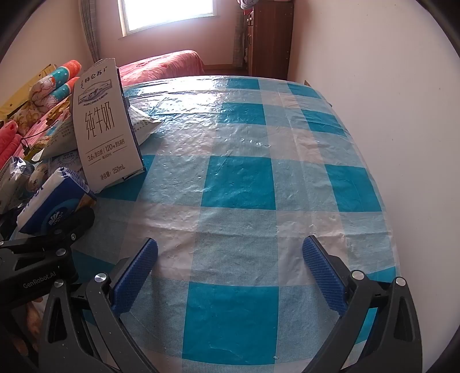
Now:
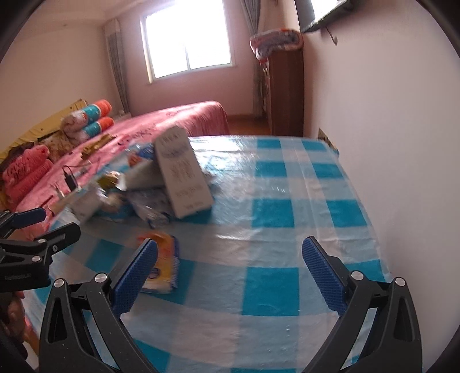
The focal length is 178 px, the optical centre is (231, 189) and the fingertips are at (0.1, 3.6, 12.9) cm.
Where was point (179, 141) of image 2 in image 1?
[103, 79]
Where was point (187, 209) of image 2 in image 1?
[102, 179]
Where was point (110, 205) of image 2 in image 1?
[32, 181]
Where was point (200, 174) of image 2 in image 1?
[124, 123]
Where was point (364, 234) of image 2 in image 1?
[378, 225]
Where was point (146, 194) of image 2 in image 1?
[64, 161]
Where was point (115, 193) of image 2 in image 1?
[41, 164]
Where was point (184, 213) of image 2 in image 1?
[101, 184]
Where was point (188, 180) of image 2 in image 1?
[105, 133]
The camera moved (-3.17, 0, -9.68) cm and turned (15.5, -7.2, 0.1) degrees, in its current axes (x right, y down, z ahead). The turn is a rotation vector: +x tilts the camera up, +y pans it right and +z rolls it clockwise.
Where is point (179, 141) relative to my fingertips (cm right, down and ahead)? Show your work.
In image 1: (103, 79)
Lens distortion: too large to triangulate
Depth ≈ 24.9 cm
Right of the camera ≈ -7.7 cm
Down from the camera ≈ -7.1 cm
Offset = (right, down, depth) − fingertips = (-7.7, -7.1, 24.9) − (0.1, 3.6, 12.9) = (-7.8, -10.7, 12.0) cm
If I closed now, would that point be between the fingertips? no
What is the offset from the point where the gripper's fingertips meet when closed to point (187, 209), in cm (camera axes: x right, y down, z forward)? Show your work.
In image 1: (102, 179)
Lens distortion: too large to triangulate
Depth ≈ 22.3 cm
Right of the camera ≈ -5.7 cm
Down from the camera ≈ 2.6 cm
Offset = (right, down, depth) − fingertips = (-5.7, 2.6, 22.3) − (0.1, 3.6, 12.9) = (-5.8, -1.0, 9.4) cm
If I closed now, would that point be between the fingertips? no
